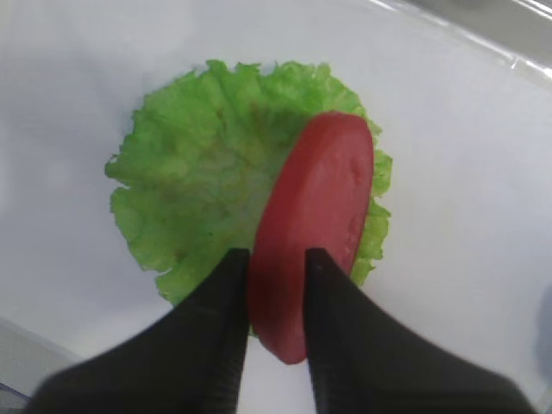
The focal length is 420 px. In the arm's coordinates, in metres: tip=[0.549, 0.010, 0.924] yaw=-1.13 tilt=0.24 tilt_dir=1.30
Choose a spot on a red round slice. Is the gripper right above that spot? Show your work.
Red round slice: at (318, 216)
Where the gripper would land: (277, 310)
Error right in the image ≈ 0.010 m
Error up in the image ≈ 0.023 m
Image right, in the arm's axes = (cos(yaw), sin(yaw)) = (cos(-1.13), sin(-1.13)) = (0.427, -0.904)
Image up, in the arm's axes = (-sin(yaw), cos(yaw)) = (0.904, 0.427)
Move = error right * image right + error up * image up = 0.010 * (0.427, -0.904) + 0.023 * (0.904, 0.427) = (0.025, 0.001) m
Goal = tip + move = (0.549, 0.010) + (0.025, 0.001) = (0.574, 0.011) m
Length of the move = sqrt(0.025^2 + 0.001^2) = 0.025 m
Lined up (within 0.02 m)? 0.025 >= 0.02, so no
